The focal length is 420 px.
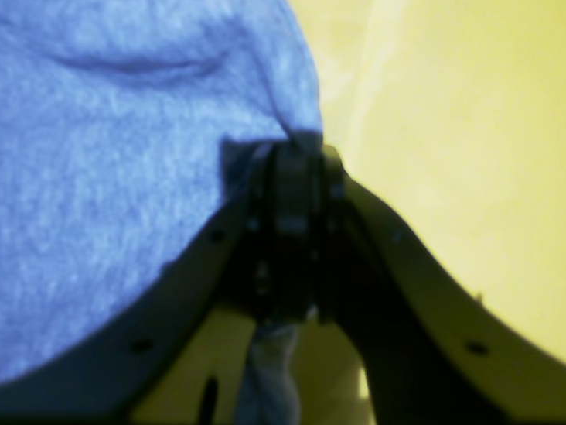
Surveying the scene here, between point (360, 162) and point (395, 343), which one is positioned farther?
point (360, 162)

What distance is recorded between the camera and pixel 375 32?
18.1 cm

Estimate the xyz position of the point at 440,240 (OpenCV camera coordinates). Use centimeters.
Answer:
(7.4, 1.3, 19.5)

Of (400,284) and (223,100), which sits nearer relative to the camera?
(400,284)

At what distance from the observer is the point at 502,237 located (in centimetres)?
20.5

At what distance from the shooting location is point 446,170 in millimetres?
195

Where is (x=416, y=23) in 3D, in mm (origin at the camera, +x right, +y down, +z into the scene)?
(61, -86, 186)

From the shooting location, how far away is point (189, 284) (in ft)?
0.24

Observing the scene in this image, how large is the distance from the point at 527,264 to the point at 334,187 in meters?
0.16

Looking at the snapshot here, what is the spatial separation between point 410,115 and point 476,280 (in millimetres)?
85

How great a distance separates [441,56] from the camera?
0.19 meters

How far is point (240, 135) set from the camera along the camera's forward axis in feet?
0.42

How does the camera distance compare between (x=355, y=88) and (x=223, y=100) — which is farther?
(x=355, y=88)

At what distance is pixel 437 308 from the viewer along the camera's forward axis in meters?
0.07

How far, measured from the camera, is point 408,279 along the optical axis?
2.86 inches

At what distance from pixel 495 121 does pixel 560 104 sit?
0.145ft
